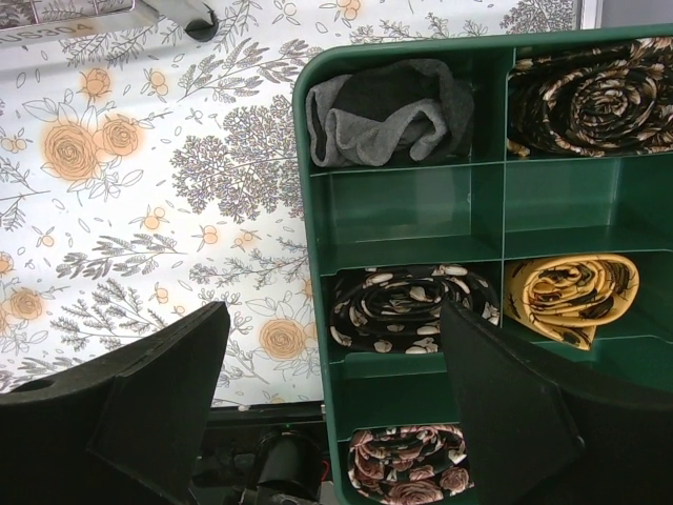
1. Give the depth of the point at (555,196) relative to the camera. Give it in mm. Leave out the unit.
308
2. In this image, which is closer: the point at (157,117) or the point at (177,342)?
point at (177,342)
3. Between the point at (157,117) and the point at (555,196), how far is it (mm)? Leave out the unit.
302
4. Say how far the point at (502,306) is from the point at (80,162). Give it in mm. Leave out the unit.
322
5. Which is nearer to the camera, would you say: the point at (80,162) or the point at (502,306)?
point at (502,306)
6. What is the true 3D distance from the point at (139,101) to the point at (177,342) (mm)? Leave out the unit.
260
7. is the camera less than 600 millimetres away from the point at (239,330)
yes
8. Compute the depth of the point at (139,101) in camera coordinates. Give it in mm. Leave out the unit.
299
